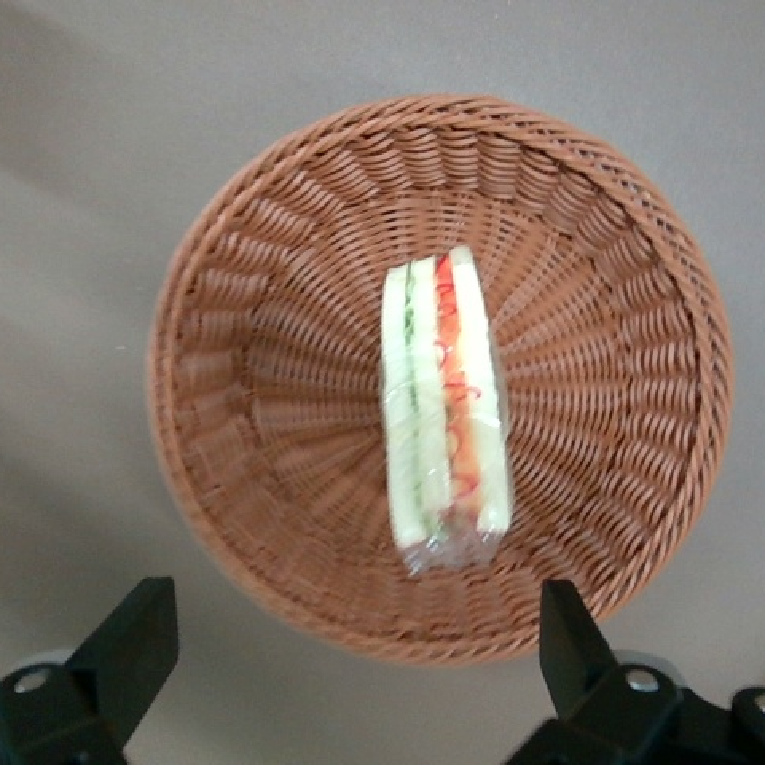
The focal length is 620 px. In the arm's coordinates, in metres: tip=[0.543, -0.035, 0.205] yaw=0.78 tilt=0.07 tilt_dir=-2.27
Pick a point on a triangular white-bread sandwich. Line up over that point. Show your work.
Triangular white-bread sandwich: at (448, 477)
Spot straight below the gripper: (395, 479)
Offset right in the image ≈ 0.022 m
Offset up in the image ≈ 0.002 m
Image right, in the arm's axes = (cos(yaw), sin(yaw)) = (cos(0.78), sin(0.78)) = (0.711, 0.703)
Image up, in the arm's axes = (-sin(yaw), cos(yaw)) = (-0.703, 0.711)
Move = offset right × image right + offset up × image up = 0.022 × (0.711, 0.703) + 0.002 × (-0.703, 0.711) = (0.014, 0.017) m
Goal = tip + move = (0.543, -0.035) + (0.014, 0.017) = (0.557, -0.018) m
Length of the move = √(0.014² + 0.017²) = 0.022 m
Lined up already (within 0.02 m)? 0.022 ≥ 0.02, so no
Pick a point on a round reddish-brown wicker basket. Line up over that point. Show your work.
Round reddish-brown wicker basket: at (604, 309)
Spot straight below the gripper: (395, 479)
Offset right in the image ≈ 0.106 m
Offset up in the image ≈ 0.064 m
Image right, in the arm's axes = (cos(yaw), sin(yaw)) = (cos(0.78), sin(0.78)) = (0.711, 0.703)
Image up, in the arm's axes = (-sin(yaw), cos(yaw)) = (-0.703, 0.711)
Move = offset right × image right + offset up × image up = 0.106 × (0.711, 0.703) + 0.064 × (-0.703, 0.711) = (0.030, 0.120) m
Goal = tip + move = (0.543, -0.035) + (0.030, 0.120) = (0.573, 0.085) m
Length of the move = √(0.030² + 0.120²) = 0.124 m
Lined up already (within 0.02 m)? 0.124 ≥ 0.02, so no
